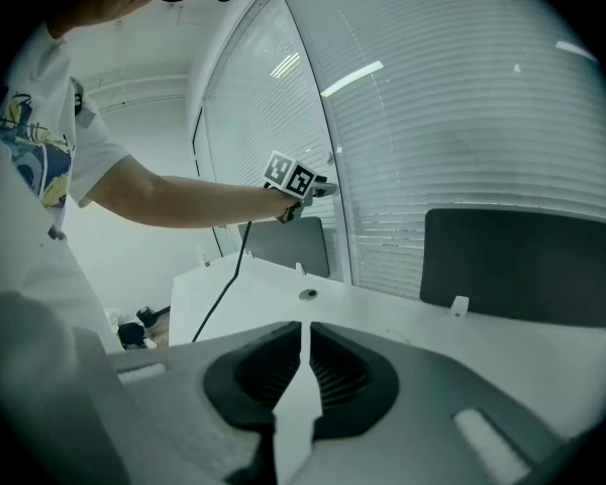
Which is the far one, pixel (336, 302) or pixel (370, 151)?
pixel (336, 302)
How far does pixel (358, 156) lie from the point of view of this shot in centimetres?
36.1
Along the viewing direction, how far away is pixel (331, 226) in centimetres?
49.8
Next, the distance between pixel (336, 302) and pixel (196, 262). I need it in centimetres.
235.0
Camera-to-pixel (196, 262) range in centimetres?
203.1
